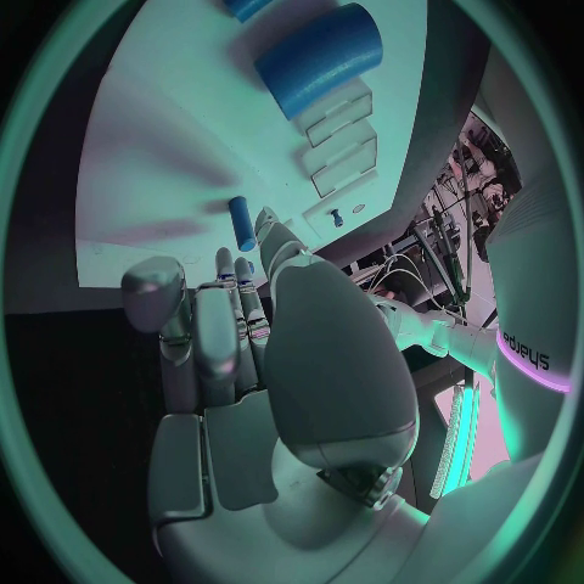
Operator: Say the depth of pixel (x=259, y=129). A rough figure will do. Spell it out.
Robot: Nine centimetres.
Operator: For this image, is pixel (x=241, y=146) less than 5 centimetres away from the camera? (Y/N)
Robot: N.
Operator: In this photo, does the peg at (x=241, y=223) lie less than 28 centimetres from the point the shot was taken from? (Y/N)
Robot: Y.
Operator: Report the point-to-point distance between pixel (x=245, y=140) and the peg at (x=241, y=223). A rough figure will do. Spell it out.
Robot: Five centimetres.
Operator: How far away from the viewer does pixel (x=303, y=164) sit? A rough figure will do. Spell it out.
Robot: Fourteen centimetres.
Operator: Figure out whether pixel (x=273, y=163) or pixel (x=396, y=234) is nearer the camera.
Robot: Pixel (x=273, y=163).
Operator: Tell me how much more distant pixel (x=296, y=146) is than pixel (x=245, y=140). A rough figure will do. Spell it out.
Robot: Two centimetres.
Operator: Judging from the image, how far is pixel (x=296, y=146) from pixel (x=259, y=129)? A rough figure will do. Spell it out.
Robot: Four centimetres.
